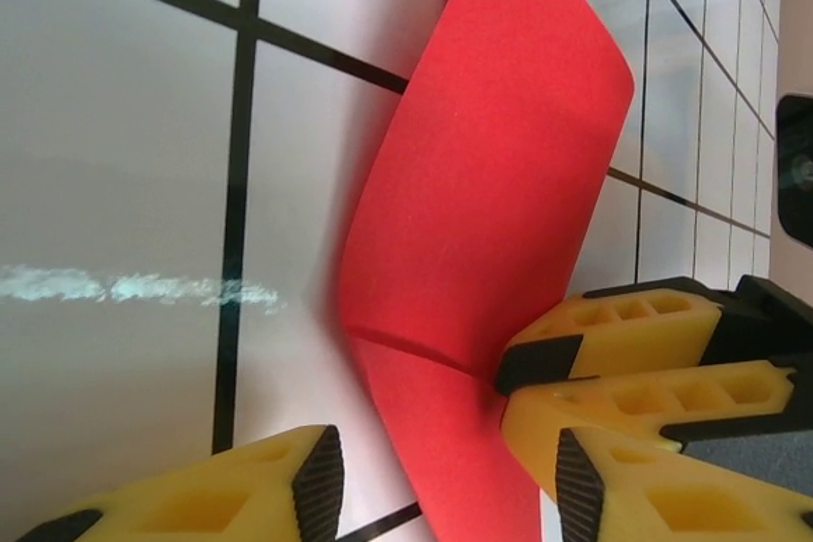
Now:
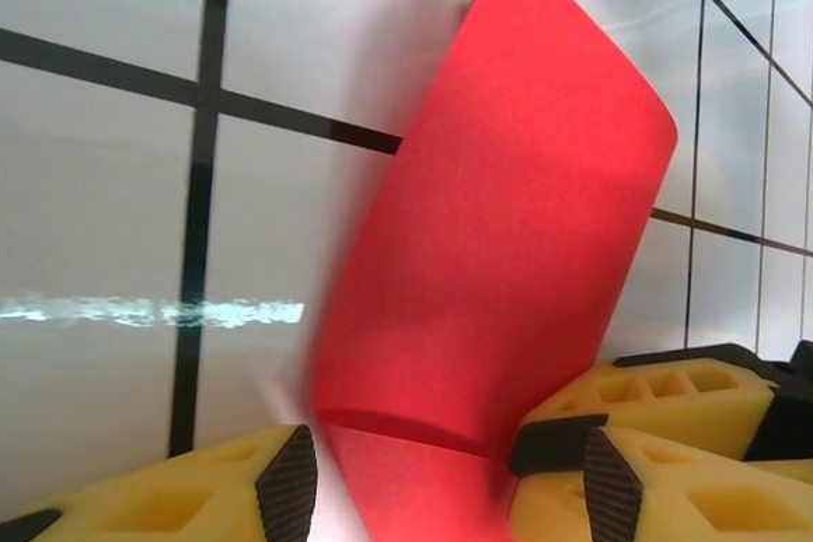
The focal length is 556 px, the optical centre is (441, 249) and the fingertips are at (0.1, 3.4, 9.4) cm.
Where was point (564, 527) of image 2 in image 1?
[555, 429]
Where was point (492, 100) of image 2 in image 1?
[484, 49]
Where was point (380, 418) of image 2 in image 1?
[392, 338]
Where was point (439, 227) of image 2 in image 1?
[438, 166]
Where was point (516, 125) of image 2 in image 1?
[504, 72]
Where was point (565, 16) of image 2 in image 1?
out of view
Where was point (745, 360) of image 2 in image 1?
[696, 289]
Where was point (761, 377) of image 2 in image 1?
[710, 300]
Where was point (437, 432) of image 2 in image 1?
[439, 353]
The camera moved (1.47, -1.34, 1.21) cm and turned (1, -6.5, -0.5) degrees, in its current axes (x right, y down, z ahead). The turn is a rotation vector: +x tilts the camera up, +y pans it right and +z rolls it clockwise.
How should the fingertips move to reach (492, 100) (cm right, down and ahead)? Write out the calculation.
In image 1: (484, 49)
Lens distortion: small
With the camera's turn undone = (484, 49) rotated by (-1, 6.5, 0.5) degrees = (550, 58)
Disparity in x = 550 - 492 = 58 px
Pixels from centre = 550 - 441 = 109 px
Depth = (focal length * move right - pixels from centre * move ahead) / disparity = (556 * 1.47 - 109 * 1.21) / 58 = (817.32 - 131.89) / 58 = 685.43 / 58 = 11.8 cm
Right of the camera = (x - centre x) * depth / focal length = (492 - 441) * 11.8 / 556 = 1.1 cm
Down from the camera = (y - centre y) * depth / focal length = (100 - 249) * 11.8 / 556 = -3.2 cm
Offset = (right, down, depth) - fingertips = (1.1, -3.2, 11.8) - (0.1, 3.4, 9.4) = (1.0, -6.6, 2.4) cm
Is that point where the fingertips would close? no
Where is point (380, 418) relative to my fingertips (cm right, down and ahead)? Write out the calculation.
In image 1: (392, 338)
Lens distortion: small
With the camera's turn undone = (392, 338) rotated by (-1, 6.5, 0.5) degrees = (454, 347)
Disparity in x = 454 - 380 = 74 px
Pixels from centre = 454 - 441 = 13 px
Depth = (focal length * move right - pixels from centre * move ahead) / disparity = (556 * 1.47 - 13 * 1.21) / 74 = (817.32 - 15.73) / 74 = 801.59 / 74 = 10.8 cm
Right of the camera = (x - centre x) * depth / focal length = (380 - 441) * 10.8 / 556 = -1.2 cm
Down from the camera = (y - centre y) * depth / focal length = (418 - 249) * 10.8 / 556 = 3.3 cm
Offset = (right, down, depth) - fingertips = (-1.2, 3.3, 10.8) - (0.1, 3.4, 9.4) = (-1.3, -0.1, 1.4) cm
Is that point where the fingertips would close? maybe
